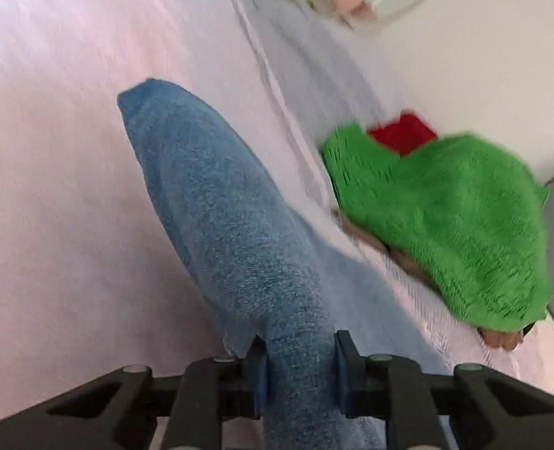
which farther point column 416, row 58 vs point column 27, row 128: Point column 416, row 58.
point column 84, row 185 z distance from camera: 294 mm.
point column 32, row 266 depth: 215 mm.
